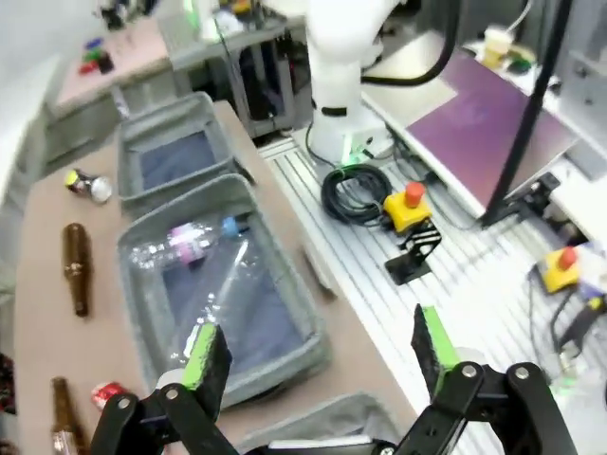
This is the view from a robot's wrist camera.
How much extra depth does point x=123, y=316 have over point x=555, y=418 (centimeters)? 42.2 centimeters
how far is it point x=368, y=201 to point x=123, y=316
Use centimeters. 54.8 centimeters
Answer this for the image: point x=346, y=13 closer to the camera than point x=368, y=201? yes
camera to point x=579, y=154 longer than camera to point x=340, y=431? yes
